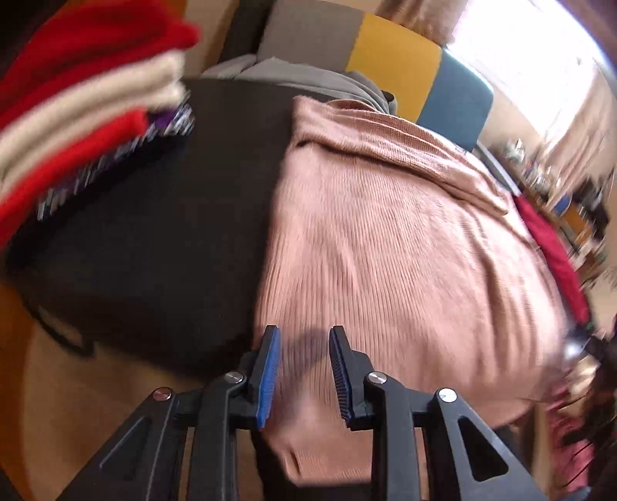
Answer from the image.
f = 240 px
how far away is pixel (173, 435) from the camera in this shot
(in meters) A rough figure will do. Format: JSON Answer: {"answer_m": 0.05}
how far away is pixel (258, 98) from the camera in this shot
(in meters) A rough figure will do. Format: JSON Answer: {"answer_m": 0.32}
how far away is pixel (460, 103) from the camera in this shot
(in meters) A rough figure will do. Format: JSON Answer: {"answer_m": 0.73}
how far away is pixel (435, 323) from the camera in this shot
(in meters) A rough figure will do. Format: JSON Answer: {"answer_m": 0.15}
